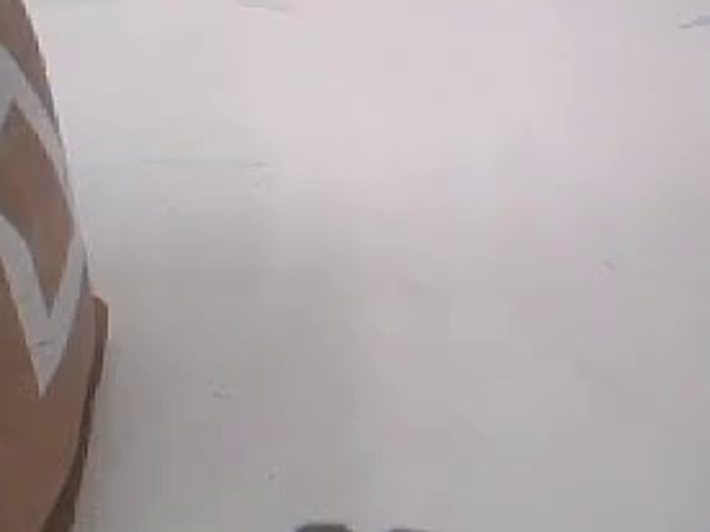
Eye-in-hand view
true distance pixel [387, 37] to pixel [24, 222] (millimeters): 308
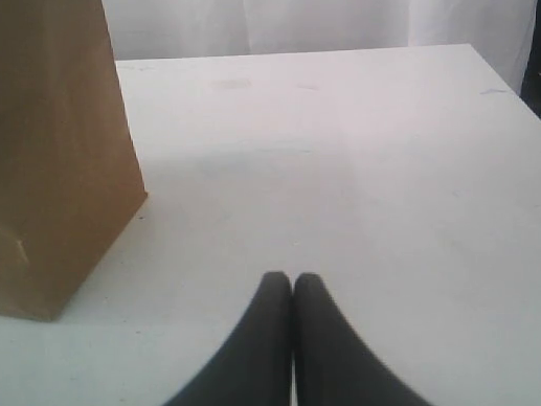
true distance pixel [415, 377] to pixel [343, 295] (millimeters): 70
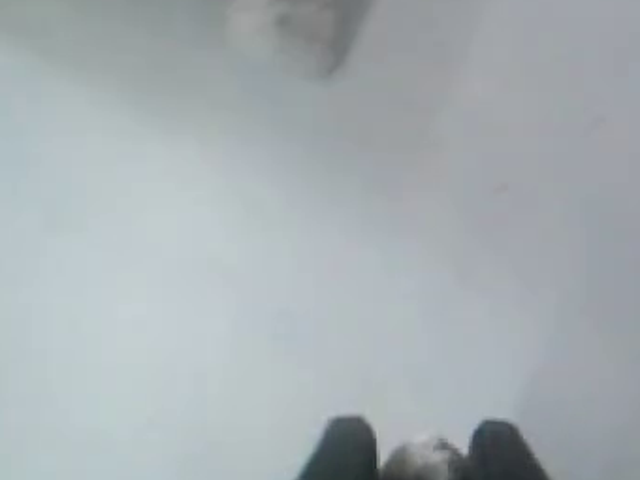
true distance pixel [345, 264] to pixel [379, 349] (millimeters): 16
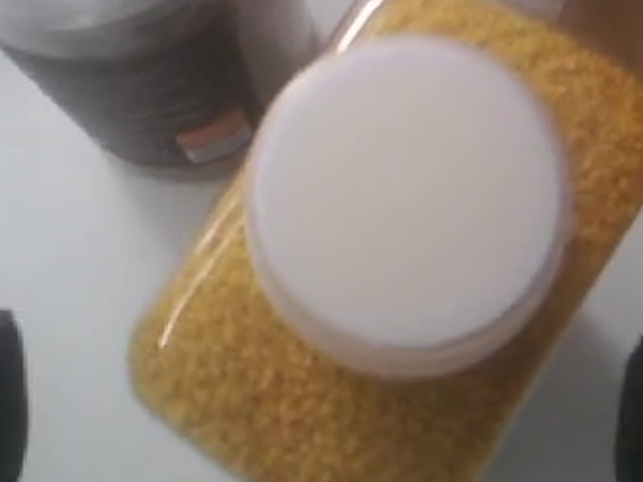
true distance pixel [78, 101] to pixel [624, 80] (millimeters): 120
